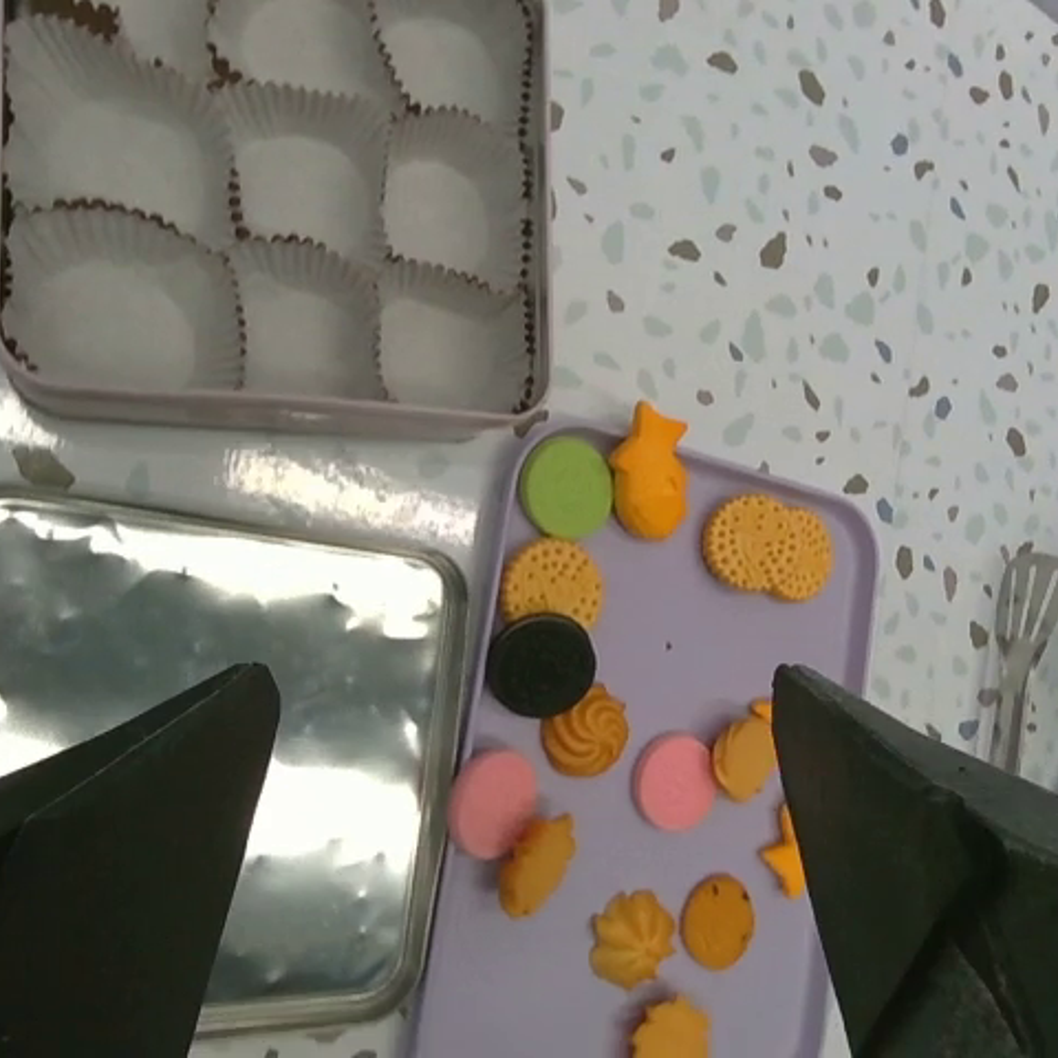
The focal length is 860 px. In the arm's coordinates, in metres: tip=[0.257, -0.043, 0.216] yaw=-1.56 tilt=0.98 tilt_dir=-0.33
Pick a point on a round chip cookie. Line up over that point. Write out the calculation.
Round chip cookie: pixel (549, 578)
Where the gripper would land: (298, 623)
Offset right in the picture ≈ 0.101 m
Offset up in the picture ≈ 0.018 m
Picture right, in the arm's axes = (cos(yaw), sin(yaw)) = (cos(-1.56), sin(-1.56)) = (0.011, -1.000)
Picture up, in the arm's axes = (-sin(yaw), cos(yaw)) = (1.000, 0.011)
Move = offset right * picture right + offset up * picture up = 0.101 * (0.011, -1.000) + 0.018 * (1.000, 0.011) = (0.019, -0.101) m
New position = tip + move = (0.257, -0.043) + (0.019, -0.101) = (0.276, -0.144) m
Length of the move = sqrt(0.019^2 + (-0.101)^2) = 0.103 m
Lined up before moving (within 0.02 m)? 0.103 >= 0.02, so no
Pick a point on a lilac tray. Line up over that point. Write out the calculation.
Lilac tray: pixel (693, 649)
Where the gripper would land: (298, 623)
Offset right in the picture ≈ 0.184 m
Offset up in the picture ≈ -0.015 m
Picture right, in the arm's axes = (cos(yaw), sin(yaw)) = (cos(-1.56), sin(-1.56)) = (0.011, -1.000)
Picture up, in the arm's axes = (-sin(yaw), cos(yaw)) = (1.000, 0.011)
Move = offset right * picture right + offset up * picture up = 0.184 * (0.011, -1.000) + (-0.015) * (1.000, 0.011) = (-0.013, -0.184) m
New position = tip + move = (0.257, -0.043) + (-0.013, -0.184) = (0.244, -0.227) m
Length of the move = sqrt((-0.013)^2 + (-0.184)^2) = 0.184 m
Lined up before moving (within 0.02 m)? 0.184 >= 0.02, so no
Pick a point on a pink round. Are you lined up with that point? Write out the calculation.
Pink round: pixel (673, 781)
Where the gripper would land: (298, 623)
Offset right in the picture ≈ 0.168 m
Offset up in the picture ≈ -0.075 m
Picture right, in the arm's axes = (cos(yaw), sin(yaw)) = (cos(-1.56), sin(-1.56)) = (0.011, -1.000)
Picture up, in the arm's axes = (-sin(yaw), cos(yaw)) = (1.000, 0.011)
Move = offset right * picture right + offset up * picture up = 0.168 * (0.011, -1.000) + (-0.075) * (1.000, 0.011) = (-0.073, -0.169) m
New position = tip + move = (0.257, -0.043) + (-0.073, -0.169) = (0.184, -0.212) m
Length of the move = sqrt((-0.073)^2 + (-0.169)^2) = 0.184 m
Lined up (within 0.02 m)? 0.184 >= 0.02, so no
